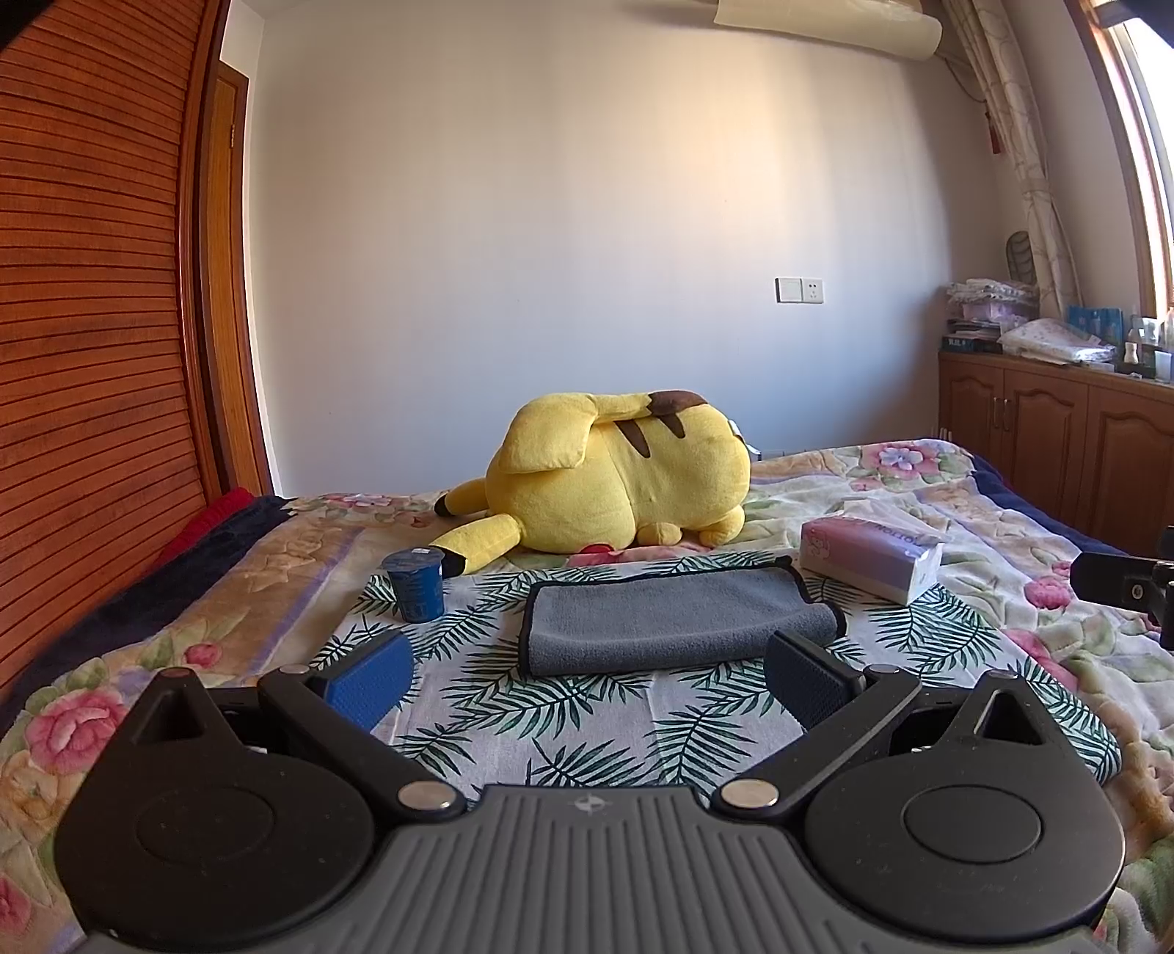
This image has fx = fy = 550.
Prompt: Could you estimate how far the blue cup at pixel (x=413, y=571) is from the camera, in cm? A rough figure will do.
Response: 54cm

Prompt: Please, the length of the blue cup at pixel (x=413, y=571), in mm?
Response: 81mm

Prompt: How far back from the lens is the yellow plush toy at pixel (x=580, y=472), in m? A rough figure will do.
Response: 0.74m

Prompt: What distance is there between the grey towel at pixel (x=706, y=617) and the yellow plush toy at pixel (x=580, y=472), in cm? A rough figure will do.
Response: 30cm

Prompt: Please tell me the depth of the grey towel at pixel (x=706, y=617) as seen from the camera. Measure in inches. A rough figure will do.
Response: 20in

